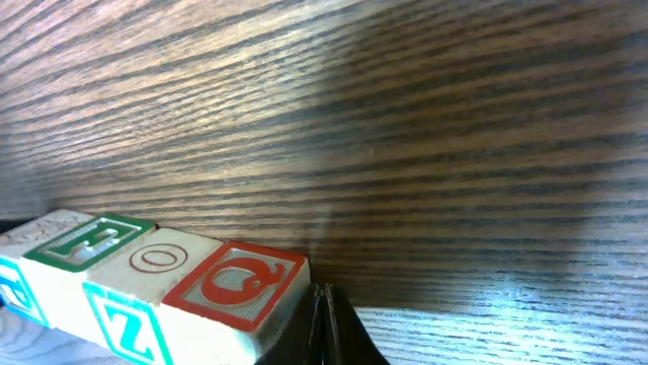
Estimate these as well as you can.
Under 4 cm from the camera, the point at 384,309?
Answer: no
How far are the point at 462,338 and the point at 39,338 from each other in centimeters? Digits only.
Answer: 26.9
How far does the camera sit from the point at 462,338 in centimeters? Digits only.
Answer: 8.7
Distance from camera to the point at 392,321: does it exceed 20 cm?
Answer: no
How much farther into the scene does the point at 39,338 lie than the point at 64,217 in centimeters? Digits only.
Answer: 8.7
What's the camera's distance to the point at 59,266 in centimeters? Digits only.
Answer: 9.9
